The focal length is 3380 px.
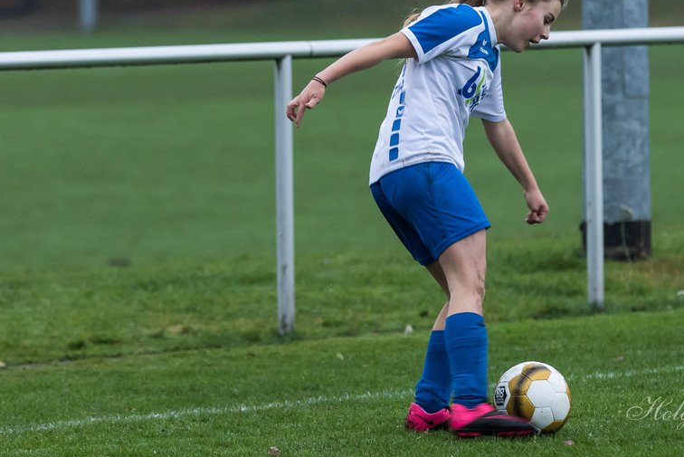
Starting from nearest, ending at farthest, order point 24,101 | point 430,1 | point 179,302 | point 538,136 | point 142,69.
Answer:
point 179,302 → point 538,136 → point 24,101 → point 142,69 → point 430,1

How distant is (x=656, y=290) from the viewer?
1622cm

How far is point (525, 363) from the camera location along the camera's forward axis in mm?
10851

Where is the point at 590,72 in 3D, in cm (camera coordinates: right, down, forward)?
(112, -70, 1520)

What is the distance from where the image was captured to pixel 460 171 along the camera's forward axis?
1043cm

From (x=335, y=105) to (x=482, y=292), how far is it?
3020 cm

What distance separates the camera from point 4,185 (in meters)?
27.8

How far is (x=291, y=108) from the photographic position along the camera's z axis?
9.58 m

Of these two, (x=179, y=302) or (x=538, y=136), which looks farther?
(x=538, y=136)

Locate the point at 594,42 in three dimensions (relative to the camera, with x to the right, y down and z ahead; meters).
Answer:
(1.13, -0.83, 15.07)

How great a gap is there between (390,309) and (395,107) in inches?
219

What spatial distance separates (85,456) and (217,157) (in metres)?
20.9

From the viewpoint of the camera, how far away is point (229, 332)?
590 inches

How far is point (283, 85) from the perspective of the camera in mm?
14522

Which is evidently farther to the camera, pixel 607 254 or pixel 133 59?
pixel 607 254

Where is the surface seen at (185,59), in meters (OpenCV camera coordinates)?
(-0.66, -0.71, 14.28)

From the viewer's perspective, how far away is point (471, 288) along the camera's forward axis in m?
10.3

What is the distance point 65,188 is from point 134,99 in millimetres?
16523

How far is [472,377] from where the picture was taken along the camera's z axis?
10378 millimetres

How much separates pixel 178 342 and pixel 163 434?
3900 millimetres

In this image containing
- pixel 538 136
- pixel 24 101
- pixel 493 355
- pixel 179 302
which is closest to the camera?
pixel 493 355

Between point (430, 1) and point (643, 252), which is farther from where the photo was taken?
point (430, 1)

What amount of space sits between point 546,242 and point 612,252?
1.45m
